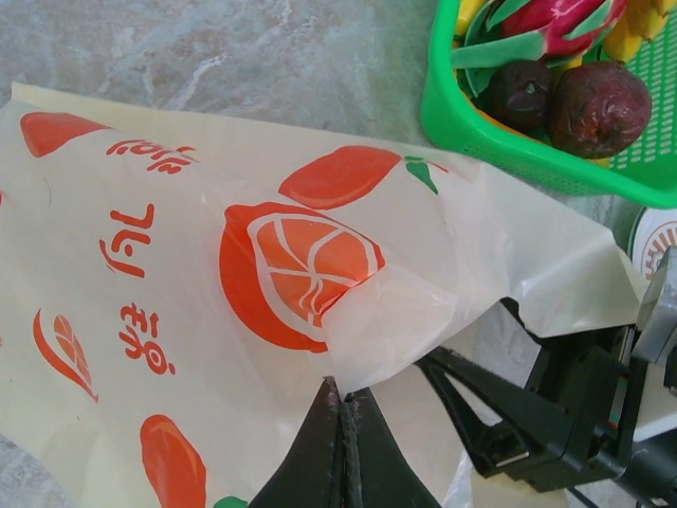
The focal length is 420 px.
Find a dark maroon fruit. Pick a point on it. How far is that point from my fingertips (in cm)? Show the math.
Where the fingertips would meet: pixel (343, 398), depth: about 9.6 cm
Dark maroon fruit: pixel (600, 108), depth: about 31.7 cm
Ahead = object depth - fingertip depth = 31.7 - 9.6 = 22.1 cm
Right of the fingertips: about 20.2 cm
Down from the fingertips: about -14.7 cm
Distance = sqrt(ahead^2 + right^2 + down^2) = sqrt(22.1^2 + 20.2^2 + (-14.7)^2) = 33.4 cm
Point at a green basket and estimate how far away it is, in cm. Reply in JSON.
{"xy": [459, 122], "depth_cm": 28.5}
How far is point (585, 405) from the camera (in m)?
0.19
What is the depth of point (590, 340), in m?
0.22
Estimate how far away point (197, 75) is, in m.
0.33
